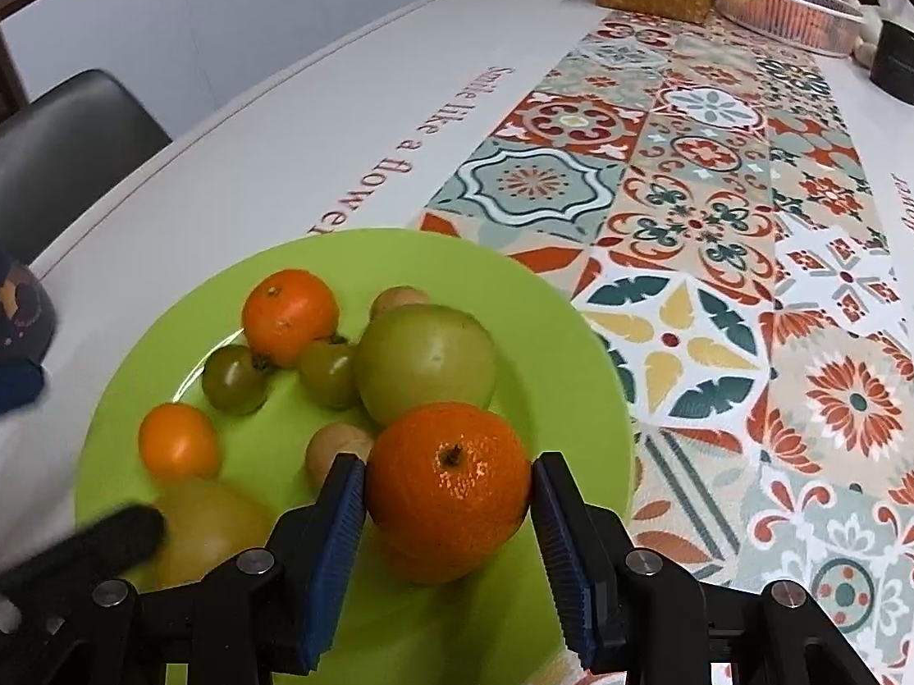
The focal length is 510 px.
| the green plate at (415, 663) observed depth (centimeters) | 12 |
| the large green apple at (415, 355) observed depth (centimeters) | 16 |
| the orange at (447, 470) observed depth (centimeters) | 11 |
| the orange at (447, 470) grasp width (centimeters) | 4 |
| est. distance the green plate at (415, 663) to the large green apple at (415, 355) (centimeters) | 10 |
